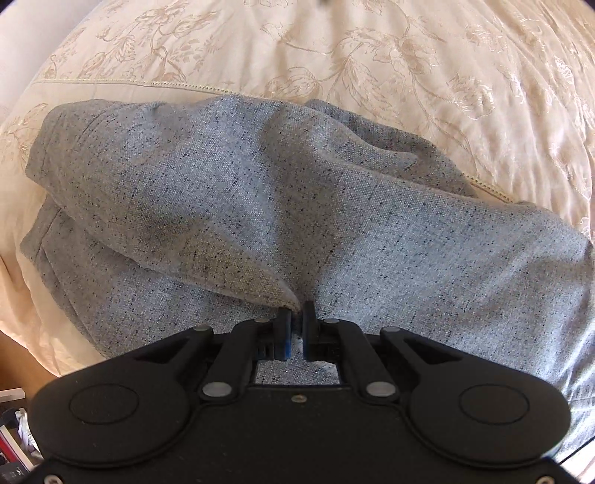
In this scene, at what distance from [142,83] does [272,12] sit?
179 millimetres

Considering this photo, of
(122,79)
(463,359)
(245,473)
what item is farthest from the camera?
(122,79)

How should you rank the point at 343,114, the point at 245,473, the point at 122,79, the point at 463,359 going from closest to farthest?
the point at 245,473, the point at 463,359, the point at 343,114, the point at 122,79

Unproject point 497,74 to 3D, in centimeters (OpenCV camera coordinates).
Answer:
(23.3, -20.1, 21.5)

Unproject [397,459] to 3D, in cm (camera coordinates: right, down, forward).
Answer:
(1.8, 4.0, 3.8)

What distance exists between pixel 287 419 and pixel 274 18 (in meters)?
0.366

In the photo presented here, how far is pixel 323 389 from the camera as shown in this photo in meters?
0.060

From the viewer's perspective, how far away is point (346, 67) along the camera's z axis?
0.739 ft

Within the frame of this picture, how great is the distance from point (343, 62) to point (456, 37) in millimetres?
171

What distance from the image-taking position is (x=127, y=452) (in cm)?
3.4

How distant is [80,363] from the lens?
171mm

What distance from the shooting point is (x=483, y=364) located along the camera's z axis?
6.0 centimetres

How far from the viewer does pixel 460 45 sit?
224 mm

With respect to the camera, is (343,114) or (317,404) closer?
(317,404)

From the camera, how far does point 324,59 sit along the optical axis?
228mm

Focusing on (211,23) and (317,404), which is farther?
(211,23)

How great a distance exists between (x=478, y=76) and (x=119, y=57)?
1.504 feet

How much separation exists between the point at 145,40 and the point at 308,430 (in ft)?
1.455

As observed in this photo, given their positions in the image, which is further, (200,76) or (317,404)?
(200,76)

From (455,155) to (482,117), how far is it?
0.065m

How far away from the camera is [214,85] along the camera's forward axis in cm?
23.3

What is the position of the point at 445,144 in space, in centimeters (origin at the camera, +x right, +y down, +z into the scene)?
(12.9, -8.9, 20.8)

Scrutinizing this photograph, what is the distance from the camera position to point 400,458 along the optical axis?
0.038 meters
